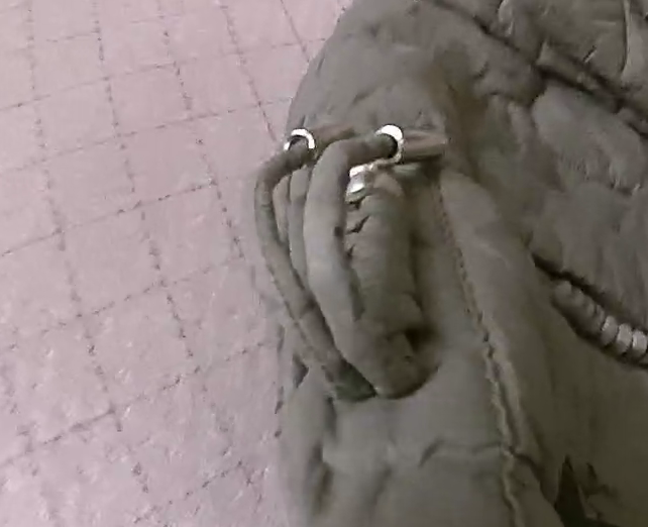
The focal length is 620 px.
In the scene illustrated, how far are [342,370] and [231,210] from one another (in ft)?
0.543

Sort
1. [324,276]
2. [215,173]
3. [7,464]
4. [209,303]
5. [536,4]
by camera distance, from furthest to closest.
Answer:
[536,4]
[215,173]
[209,303]
[7,464]
[324,276]

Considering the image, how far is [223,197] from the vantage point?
0.851ft

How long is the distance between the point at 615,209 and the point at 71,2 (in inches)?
11.68

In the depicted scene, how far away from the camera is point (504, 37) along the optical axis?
298mm

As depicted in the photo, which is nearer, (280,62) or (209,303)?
(209,303)

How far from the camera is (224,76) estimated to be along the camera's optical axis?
0.292m

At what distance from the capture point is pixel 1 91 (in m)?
0.253

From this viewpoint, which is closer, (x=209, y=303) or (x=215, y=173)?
(x=209, y=303)

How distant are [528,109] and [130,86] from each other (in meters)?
0.190

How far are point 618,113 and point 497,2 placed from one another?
9.1cm

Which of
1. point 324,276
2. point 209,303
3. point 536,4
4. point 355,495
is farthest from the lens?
point 536,4

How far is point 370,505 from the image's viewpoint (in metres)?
0.083

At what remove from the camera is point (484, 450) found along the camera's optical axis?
0.086 meters

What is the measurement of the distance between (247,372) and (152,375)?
3.5 cm

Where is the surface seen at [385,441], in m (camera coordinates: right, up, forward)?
(0.009, -0.027, 0.092)

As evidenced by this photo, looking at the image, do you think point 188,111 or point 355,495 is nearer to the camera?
point 355,495

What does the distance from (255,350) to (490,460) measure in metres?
0.155

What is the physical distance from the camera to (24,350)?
0.206m

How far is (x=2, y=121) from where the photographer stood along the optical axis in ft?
0.809

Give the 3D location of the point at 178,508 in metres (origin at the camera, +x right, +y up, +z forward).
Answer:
(-0.053, -0.079, 0.196)

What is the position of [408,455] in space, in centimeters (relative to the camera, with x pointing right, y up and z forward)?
(1.2, -2.8, 8.8)

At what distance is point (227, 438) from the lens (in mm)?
213
